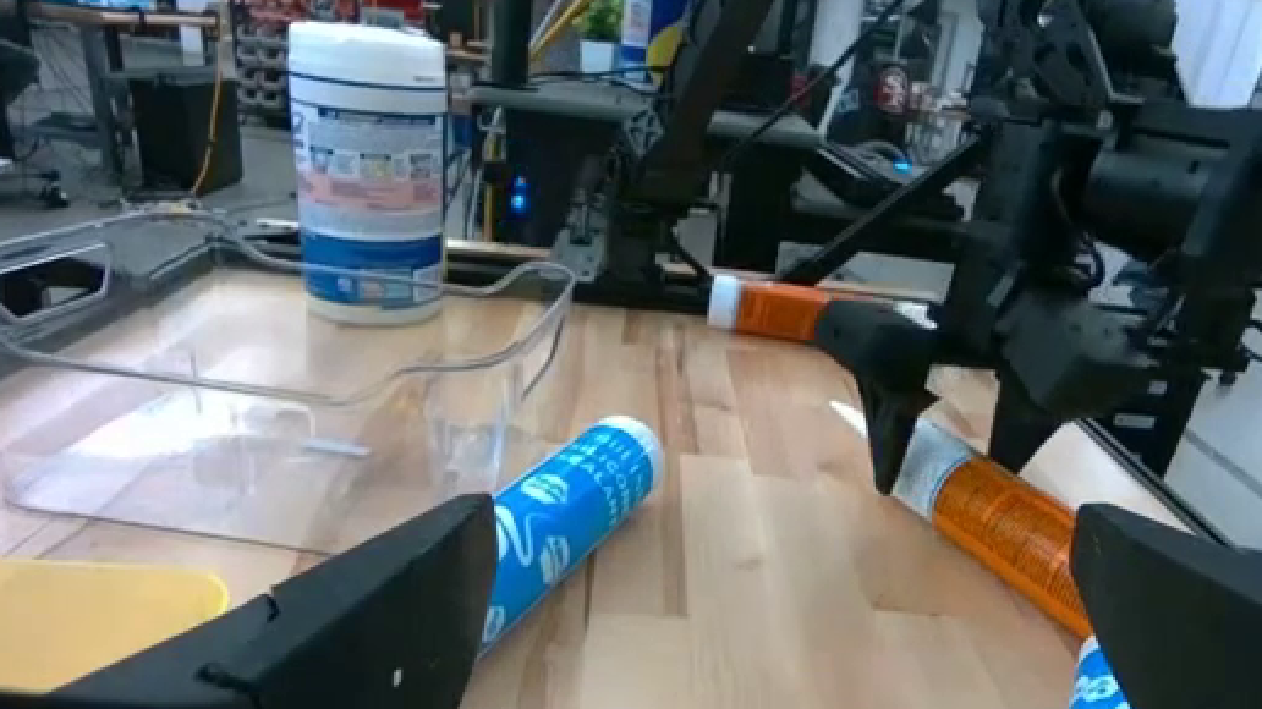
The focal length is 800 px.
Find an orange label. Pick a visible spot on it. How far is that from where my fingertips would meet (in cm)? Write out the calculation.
Where the fingertips would meet: pixel (797, 535), depth ≈ 11.0 cm
Orange label: pixel (1006, 524), depth ≈ 39.1 cm
Forward = object depth - fingertip depth = 39.1 - 11.0 = 28.1 cm
Right of the fingertips ≈ 13.0 cm
Down from the fingertips ≈ 4.4 cm
Straight-line distance = √(forward² + right² + down²) = √(28.1² + 13.0² + 4.4²) = 31.3 cm
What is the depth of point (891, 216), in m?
0.769
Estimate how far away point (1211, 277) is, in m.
0.326
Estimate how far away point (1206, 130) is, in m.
0.320
